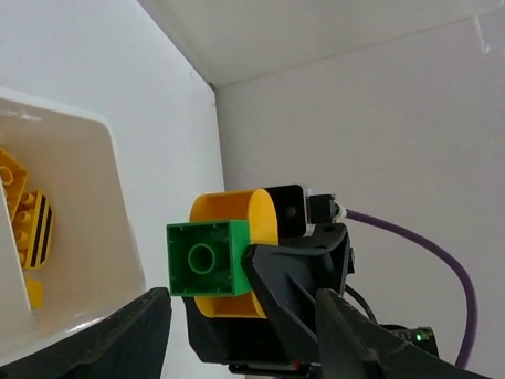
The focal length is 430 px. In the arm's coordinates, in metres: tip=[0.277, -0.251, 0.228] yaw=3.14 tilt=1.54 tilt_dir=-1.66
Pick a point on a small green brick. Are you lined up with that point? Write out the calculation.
Small green brick: at (204, 250)
Where the gripper would land, going straight down: left of the picture
Error right in the picture ≈ 0.014 m
Error up in the picture ≈ 0.034 m
Picture right, in the arm's axes = (cos(yaw), sin(yaw)) = (cos(3.14), sin(3.14)) = (-1.000, 0.002)
Picture up, in the arm's axes = (-sin(yaw), cos(yaw)) = (-0.002, -1.000)
Move = error right × picture right + error up × picture up = 0.014 × (-1.000, 0.002) + 0.034 × (-0.002, -1.000) = (-0.014, -0.034) m
Goal = tip + move = (0.277, -0.251) + (-0.014, -0.034) = (0.263, -0.285) m
Distance to move = √((-0.014)² + (-0.034)²) = 0.037 m
Lined up (within 0.02 m)? 0.037 ≥ 0.02, so no
